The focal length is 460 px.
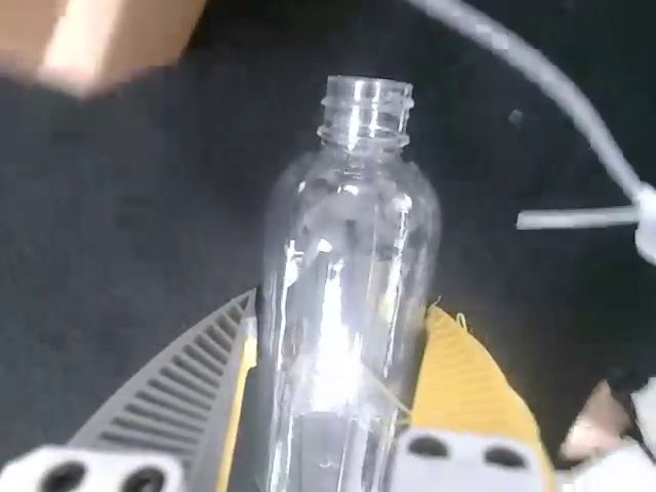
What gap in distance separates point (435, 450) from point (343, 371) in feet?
0.111

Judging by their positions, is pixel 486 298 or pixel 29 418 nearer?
pixel 486 298

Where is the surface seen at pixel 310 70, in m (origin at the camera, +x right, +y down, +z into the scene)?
(-0.001, -0.046, 0.128)

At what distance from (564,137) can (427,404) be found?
0.284 ft

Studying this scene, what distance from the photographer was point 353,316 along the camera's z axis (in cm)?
10.7

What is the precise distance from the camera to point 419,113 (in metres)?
0.130

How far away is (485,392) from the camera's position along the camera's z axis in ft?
0.305

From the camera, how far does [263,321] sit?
0.120 metres

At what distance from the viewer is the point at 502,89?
12.7 centimetres

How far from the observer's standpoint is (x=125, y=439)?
78 mm

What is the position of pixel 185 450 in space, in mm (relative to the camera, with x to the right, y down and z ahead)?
(-22, 36, 80)

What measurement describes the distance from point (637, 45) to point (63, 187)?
0.551 ft

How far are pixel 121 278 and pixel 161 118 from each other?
0.057m

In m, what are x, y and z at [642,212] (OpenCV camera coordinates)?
(0.096, -0.008, 0.136)

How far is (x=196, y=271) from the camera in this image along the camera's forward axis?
15.4 centimetres

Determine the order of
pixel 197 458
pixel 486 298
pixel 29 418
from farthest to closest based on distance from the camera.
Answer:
pixel 29 418 → pixel 486 298 → pixel 197 458

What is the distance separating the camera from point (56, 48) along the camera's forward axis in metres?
0.074

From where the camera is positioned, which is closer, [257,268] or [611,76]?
[611,76]

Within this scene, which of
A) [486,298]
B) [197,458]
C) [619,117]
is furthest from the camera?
[486,298]

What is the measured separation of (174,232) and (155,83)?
0.045 m

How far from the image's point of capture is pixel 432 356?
108mm

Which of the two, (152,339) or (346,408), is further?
(152,339)

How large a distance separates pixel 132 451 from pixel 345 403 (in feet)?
0.163
